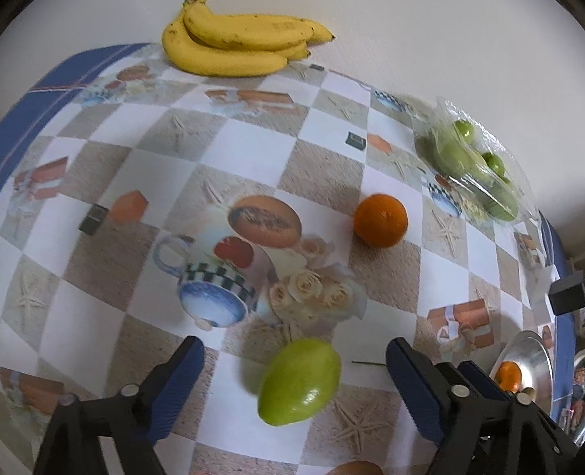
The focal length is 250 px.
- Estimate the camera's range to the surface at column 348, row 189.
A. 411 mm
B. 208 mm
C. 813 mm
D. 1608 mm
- B.
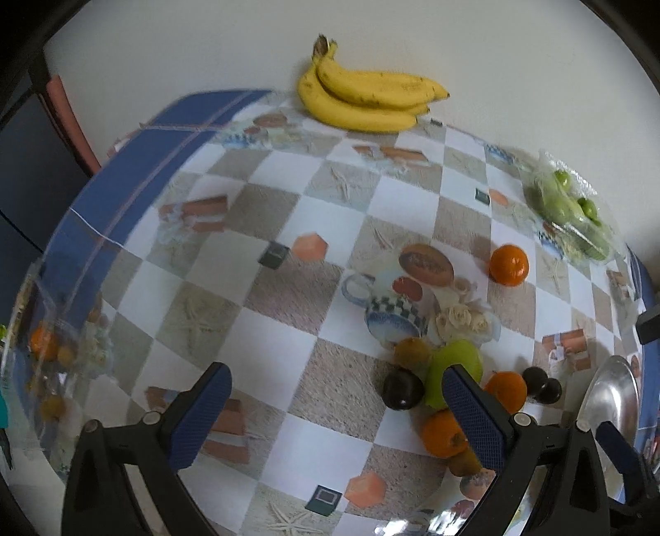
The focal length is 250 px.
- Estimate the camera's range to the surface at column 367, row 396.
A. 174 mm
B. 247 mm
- A.
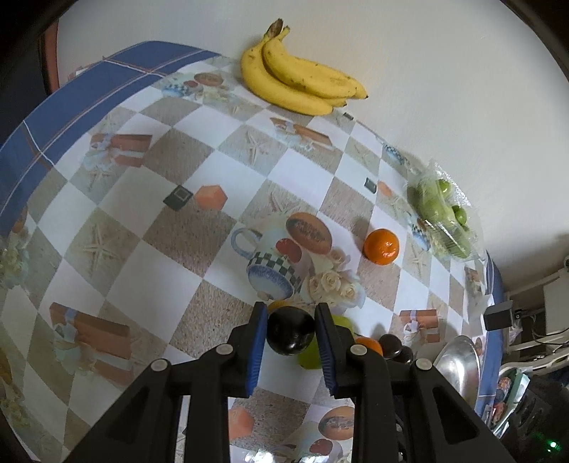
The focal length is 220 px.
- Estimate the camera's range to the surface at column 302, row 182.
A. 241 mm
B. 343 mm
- A.
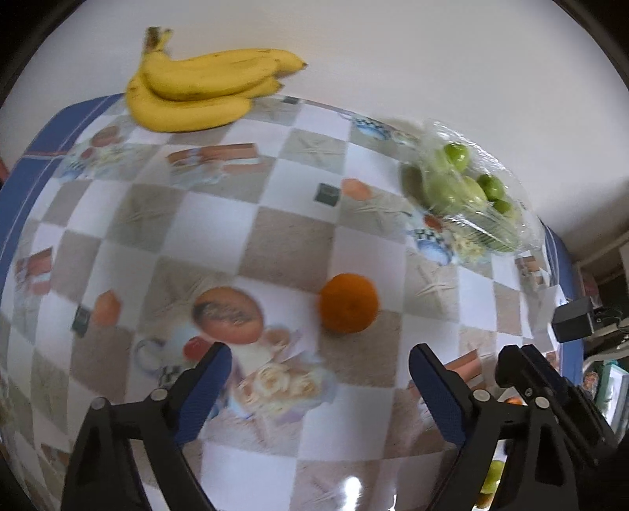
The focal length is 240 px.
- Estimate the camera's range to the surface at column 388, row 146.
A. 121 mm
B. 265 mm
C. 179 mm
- B.
